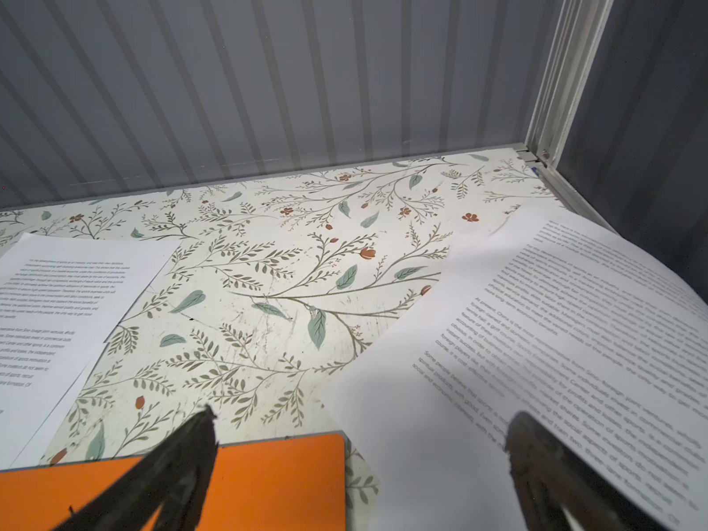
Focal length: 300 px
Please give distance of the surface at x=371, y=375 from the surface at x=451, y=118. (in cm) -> ~36.8 cm
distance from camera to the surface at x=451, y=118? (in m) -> ~0.424 m
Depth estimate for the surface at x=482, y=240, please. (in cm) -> ~28.8 cm
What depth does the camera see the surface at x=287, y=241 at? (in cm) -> ~32.6 cm
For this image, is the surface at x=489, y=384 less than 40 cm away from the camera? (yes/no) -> Yes
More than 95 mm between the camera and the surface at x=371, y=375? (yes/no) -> Yes
